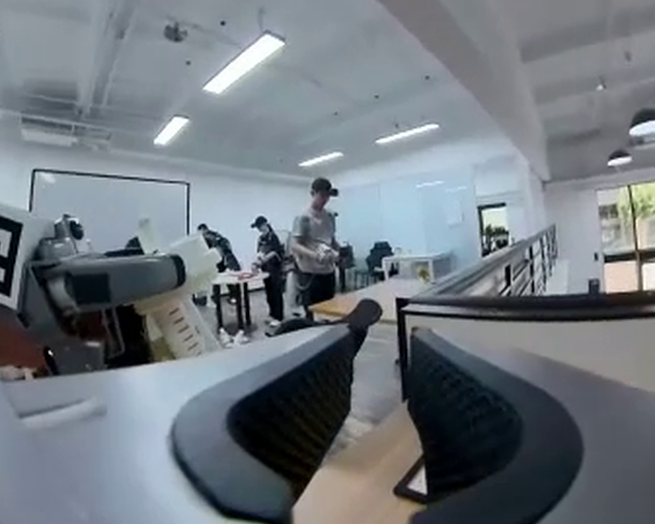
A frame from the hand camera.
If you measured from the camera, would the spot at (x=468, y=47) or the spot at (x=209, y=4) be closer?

The spot at (x=468, y=47).

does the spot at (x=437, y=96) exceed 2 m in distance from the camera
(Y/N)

Y.

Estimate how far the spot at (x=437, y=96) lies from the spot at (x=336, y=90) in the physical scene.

1.84 m.

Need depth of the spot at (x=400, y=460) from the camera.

0.57 m.

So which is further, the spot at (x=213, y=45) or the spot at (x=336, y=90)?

The spot at (x=336, y=90).

